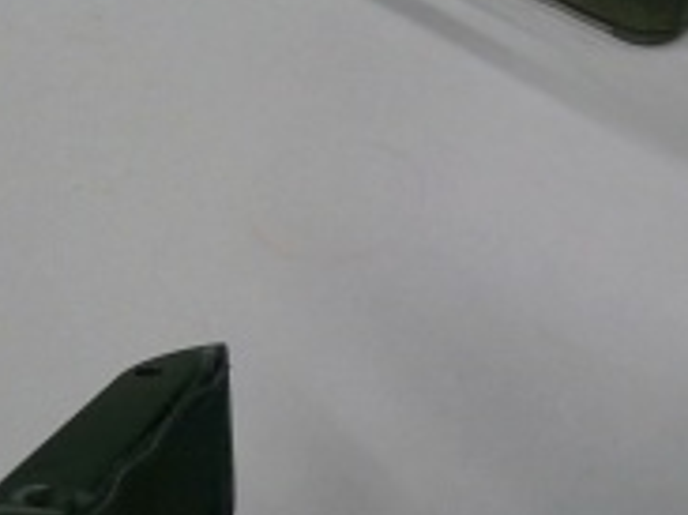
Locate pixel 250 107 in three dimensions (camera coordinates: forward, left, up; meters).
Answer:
(0.210, 0.022, 0.037)

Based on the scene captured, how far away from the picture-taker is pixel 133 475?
7.1 cm

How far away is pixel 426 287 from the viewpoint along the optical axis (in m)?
0.162

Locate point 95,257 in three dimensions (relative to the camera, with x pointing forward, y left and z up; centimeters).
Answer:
(18.1, 5.1, 0.0)

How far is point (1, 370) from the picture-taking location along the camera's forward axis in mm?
163

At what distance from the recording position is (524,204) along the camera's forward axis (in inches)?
6.85

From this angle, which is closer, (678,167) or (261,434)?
(261,434)

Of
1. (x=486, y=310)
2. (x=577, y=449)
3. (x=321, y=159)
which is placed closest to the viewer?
(x=577, y=449)

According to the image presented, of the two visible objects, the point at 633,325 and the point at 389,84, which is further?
the point at 389,84

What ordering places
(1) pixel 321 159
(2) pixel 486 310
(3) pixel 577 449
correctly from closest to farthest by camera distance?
1. (3) pixel 577 449
2. (2) pixel 486 310
3. (1) pixel 321 159

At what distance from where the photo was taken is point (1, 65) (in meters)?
0.237

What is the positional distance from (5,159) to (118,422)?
0.147 m

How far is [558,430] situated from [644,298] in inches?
1.35

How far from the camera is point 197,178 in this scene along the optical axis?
194 millimetres

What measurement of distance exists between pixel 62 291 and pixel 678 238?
12.7 centimetres

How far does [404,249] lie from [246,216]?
0.037 meters

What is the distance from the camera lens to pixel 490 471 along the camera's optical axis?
132 mm

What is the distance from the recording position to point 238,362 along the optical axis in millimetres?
156

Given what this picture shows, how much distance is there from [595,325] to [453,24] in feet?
0.353

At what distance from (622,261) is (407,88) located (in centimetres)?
7.5

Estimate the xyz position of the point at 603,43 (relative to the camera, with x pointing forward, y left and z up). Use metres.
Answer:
(0.210, -0.067, 0.056)

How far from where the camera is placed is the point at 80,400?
0.509 feet

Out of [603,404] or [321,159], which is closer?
[603,404]
